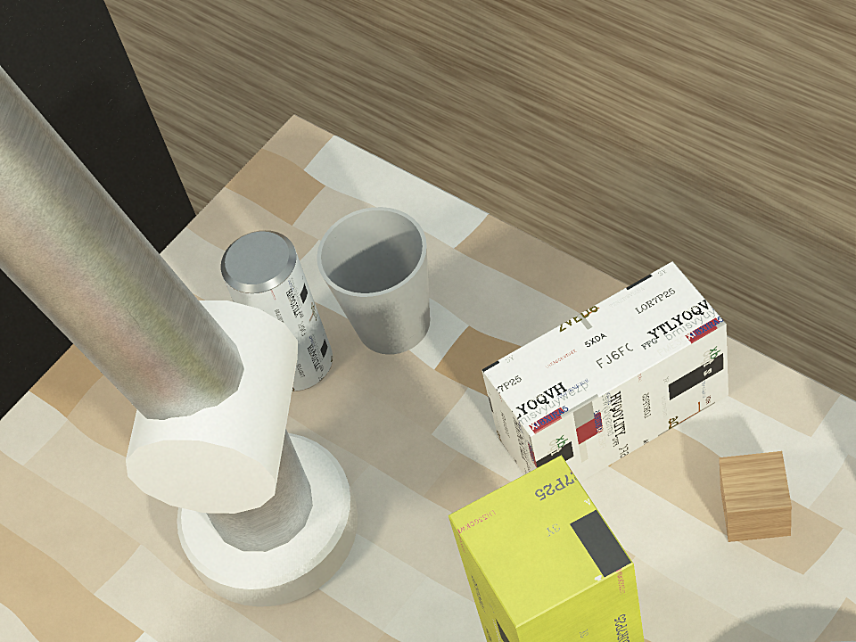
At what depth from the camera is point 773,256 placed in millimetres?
2215

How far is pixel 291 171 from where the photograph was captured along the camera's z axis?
4.673 feet

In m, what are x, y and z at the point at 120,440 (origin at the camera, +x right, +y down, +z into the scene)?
(-0.226, 0.088, 1.303)

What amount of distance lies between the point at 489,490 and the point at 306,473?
128mm

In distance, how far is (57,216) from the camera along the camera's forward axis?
91.8 centimetres

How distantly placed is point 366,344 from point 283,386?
21.7cm

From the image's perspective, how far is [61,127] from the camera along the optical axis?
5.224 ft

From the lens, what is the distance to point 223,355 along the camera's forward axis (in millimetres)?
1053

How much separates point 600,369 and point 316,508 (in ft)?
0.709

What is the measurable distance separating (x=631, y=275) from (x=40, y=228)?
54.90 inches

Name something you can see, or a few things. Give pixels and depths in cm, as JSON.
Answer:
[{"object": "can", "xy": [281, 294], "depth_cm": 120.5}, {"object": "cube", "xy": [755, 496], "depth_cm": 115.0}]

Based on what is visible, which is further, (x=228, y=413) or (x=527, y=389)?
(x=527, y=389)

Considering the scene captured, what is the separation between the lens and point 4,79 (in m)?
0.881

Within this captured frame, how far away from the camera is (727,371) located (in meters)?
1.217

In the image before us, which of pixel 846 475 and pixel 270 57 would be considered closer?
pixel 846 475

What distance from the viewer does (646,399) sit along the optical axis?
118.8 centimetres

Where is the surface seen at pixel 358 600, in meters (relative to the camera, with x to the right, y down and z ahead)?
(-0.047, 0.189, 1.198)

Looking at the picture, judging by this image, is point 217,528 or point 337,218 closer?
point 217,528
